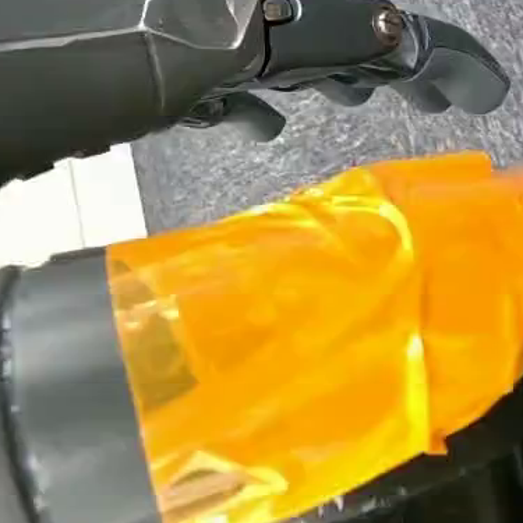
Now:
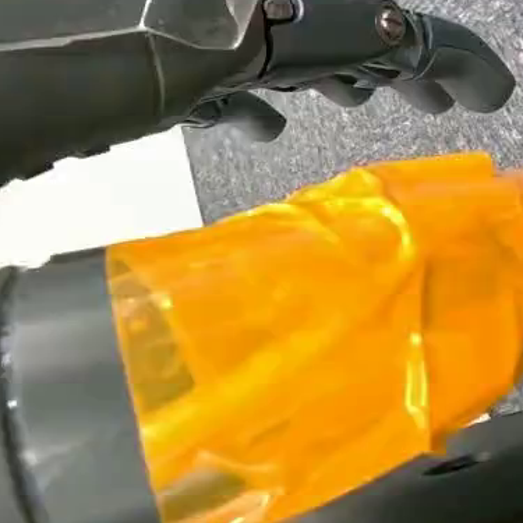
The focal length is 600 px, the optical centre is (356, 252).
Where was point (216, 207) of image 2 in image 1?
hidden
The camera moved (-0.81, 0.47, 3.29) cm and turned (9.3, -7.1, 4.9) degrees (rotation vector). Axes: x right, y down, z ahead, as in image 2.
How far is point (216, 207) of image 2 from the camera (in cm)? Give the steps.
In image 1: hidden, so can't triangulate
Depth ≈ 108.1 cm
